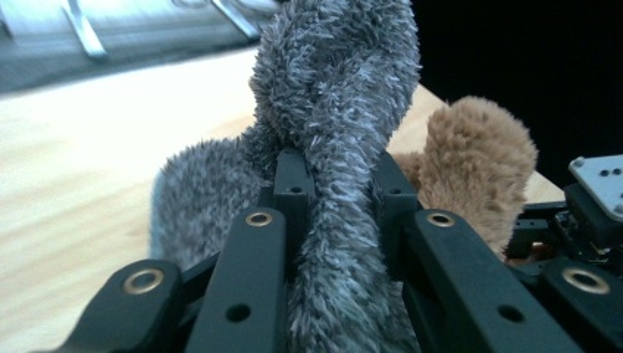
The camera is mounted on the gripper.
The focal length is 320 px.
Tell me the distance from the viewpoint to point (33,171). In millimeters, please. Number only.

273

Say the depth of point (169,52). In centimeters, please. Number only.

141.1

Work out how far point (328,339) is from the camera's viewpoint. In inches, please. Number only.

2.7

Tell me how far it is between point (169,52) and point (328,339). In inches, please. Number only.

62.8

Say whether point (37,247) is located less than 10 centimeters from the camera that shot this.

nope

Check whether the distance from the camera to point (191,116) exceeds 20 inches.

nope

